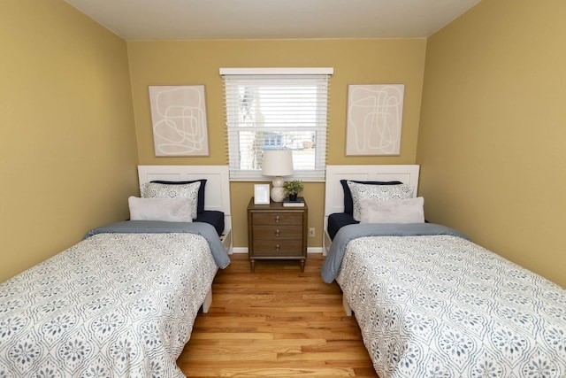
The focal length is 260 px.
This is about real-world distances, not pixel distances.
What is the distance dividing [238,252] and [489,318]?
101 inches

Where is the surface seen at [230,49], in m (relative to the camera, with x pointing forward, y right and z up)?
(2.77, -0.56, 1.47)

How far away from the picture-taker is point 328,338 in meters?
1.84

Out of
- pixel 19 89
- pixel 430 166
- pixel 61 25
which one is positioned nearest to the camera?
pixel 19 89

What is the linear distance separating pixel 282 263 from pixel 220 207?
0.96 metres

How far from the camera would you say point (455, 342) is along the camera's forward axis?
105 centimetres

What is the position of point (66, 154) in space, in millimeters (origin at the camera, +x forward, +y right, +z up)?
(2014, -1657, 264)

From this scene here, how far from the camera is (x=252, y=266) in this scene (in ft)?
9.02

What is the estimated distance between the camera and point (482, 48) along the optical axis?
2033 millimetres

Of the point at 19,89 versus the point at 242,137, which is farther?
the point at 242,137

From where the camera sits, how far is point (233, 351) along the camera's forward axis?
1.73 m

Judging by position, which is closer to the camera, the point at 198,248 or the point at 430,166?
the point at 198,248

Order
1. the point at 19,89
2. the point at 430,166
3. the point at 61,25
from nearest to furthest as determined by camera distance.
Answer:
1. the point at 19,89
2. the point at 61,25
3. the point at 430,166

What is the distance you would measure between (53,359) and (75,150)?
1599 mm

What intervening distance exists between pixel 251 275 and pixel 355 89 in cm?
226

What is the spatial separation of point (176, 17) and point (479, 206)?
2.96m

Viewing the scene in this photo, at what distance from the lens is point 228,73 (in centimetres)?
278

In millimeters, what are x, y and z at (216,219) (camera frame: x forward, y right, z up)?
(2723, -692, -312)

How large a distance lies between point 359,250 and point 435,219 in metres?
1.31

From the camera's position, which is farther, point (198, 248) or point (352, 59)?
point (352, 59)

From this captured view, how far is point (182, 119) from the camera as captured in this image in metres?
2.90

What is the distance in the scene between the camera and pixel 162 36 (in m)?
2.67

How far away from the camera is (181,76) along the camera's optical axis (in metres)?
2.82
